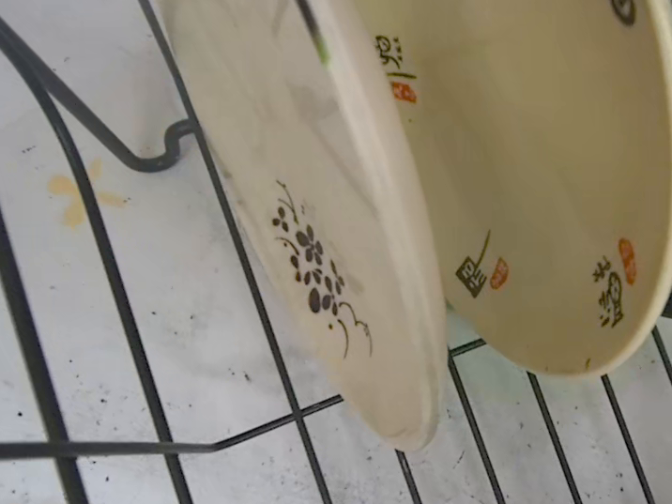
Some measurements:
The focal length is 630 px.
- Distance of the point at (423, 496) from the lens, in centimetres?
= 22.4
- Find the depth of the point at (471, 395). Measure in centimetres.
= 23.4
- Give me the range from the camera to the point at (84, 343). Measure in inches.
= 9.6
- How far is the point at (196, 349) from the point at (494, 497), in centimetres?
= 11.6
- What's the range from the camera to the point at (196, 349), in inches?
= 9.6
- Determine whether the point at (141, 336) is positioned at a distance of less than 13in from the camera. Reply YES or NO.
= YES.
